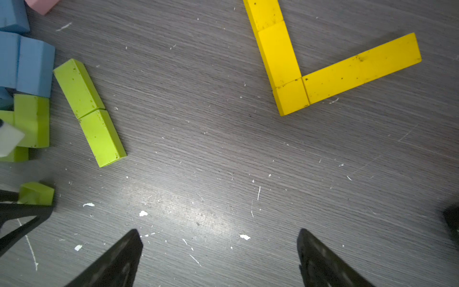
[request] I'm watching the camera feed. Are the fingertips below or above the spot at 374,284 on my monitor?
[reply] Above
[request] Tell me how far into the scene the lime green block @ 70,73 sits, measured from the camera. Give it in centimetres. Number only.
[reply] 19.1
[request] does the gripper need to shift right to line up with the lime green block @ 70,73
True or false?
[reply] False
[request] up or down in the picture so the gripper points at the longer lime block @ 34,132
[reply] up
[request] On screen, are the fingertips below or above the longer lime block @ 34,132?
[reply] Below
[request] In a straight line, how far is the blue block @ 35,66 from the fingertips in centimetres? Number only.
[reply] 28.4
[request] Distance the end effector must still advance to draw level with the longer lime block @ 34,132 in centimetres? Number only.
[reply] 11.8
